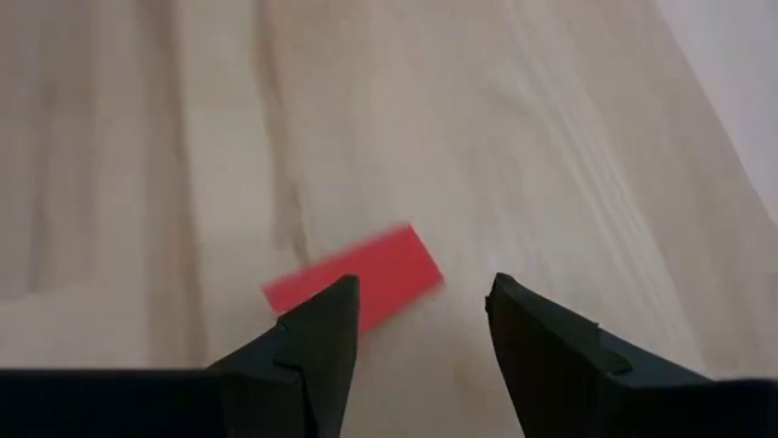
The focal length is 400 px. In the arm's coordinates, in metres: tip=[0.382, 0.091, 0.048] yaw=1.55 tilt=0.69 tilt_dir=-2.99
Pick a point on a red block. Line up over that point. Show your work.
Red block: pixel (390, 262)
Where the gripper would land: (434, 306)
Error right in the image: about -0.017 m
Error up in the image: about 0.018 m
Image right, in the arm's axes = (cos(yaw), sin(yaw)) = (cos(1.55), sin(1.55)) = (0.021, 1.000)
Image up, in the arm's axes = (-sin(yaw), cos(yaw)) = (-1.000, 0.021)
Move = error right * image right + error up * image up = -0.017 * (0.021, 1.000) + 0.018 * (-1.000, 0.021) = (-0.018, -0.017) m
Goal = tip + move = (0.382, 0.091) + (-0.018, -0.017) = (0.364, 0.074) m
Length of the move = sqrt((-0.018)^2 + (-0.017)^2) = 0.025 m
Lined up to begin with (within 0.02 m)? 0.025 >= 0.02, so no
